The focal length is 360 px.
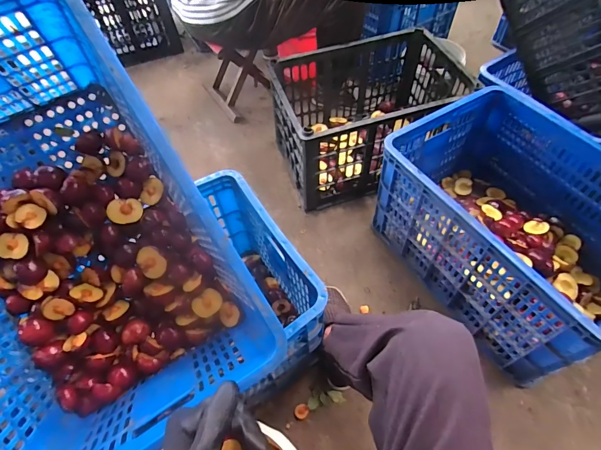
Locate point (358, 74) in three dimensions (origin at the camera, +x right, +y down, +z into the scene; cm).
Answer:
(18.5, -48.3, 116.0)

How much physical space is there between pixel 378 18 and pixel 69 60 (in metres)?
0.968

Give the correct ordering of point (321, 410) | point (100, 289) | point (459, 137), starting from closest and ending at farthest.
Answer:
point (100, 289)
point (321, 410)
point (459, 137)

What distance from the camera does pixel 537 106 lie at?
86.1 cm

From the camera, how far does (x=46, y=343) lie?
0.601 m

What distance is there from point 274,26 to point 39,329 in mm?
936

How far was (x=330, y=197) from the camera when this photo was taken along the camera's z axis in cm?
106.6

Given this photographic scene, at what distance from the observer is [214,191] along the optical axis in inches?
30.33

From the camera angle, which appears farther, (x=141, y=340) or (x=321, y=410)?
(x=321, y=410)

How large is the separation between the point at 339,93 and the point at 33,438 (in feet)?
3.652

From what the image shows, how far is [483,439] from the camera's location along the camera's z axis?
36.9 centimetres

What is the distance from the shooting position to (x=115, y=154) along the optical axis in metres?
0.667

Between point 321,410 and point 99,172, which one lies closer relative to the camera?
point 99,172

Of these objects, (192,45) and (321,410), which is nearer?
(321,410)

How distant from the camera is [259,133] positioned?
1.251m

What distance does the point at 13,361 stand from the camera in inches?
21.70

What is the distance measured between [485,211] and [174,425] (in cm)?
83.7

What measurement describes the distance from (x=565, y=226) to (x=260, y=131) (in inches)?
36.71

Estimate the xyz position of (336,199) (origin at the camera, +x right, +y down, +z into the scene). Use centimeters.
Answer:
(10.8, -7.6, 107.5)

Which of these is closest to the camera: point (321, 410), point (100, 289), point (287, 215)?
point (100, 289)

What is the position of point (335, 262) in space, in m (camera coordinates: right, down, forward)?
(0.101, 0.107, 1.038)

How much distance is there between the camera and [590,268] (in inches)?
35.14

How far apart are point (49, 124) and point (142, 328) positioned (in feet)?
1.334
